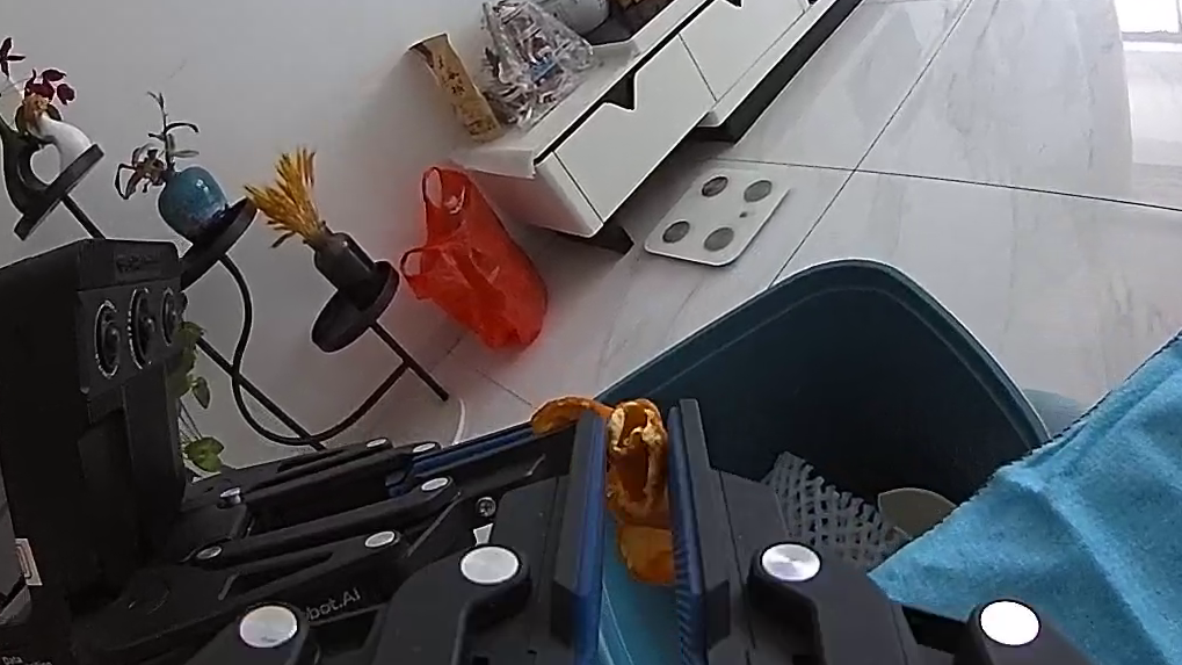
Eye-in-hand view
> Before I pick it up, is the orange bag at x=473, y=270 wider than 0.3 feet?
yes
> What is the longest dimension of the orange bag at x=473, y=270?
around 1.3 feet
